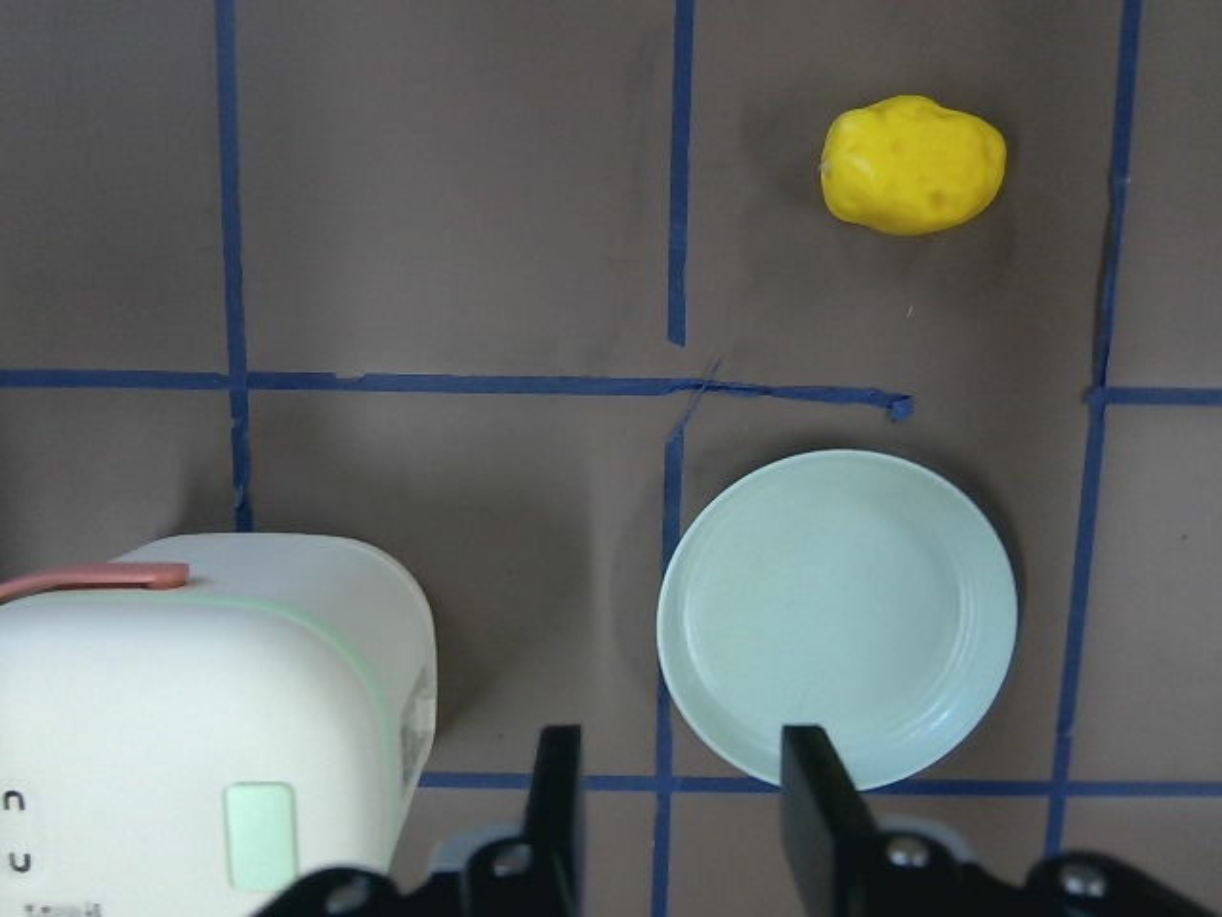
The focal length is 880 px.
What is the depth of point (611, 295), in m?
0.481
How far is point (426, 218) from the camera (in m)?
0.475
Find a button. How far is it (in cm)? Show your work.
Location: (260, 810)
Edges: (228, 837), (294, 837)
Span in the image = 294 − 228 = 66 px
Actual span ≈ 2.5 cm
Depth = focal length × actual span ÷ span in the image = 880 × 2.5 ÷ 66 = 33.3 cm
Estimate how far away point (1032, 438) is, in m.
0.493
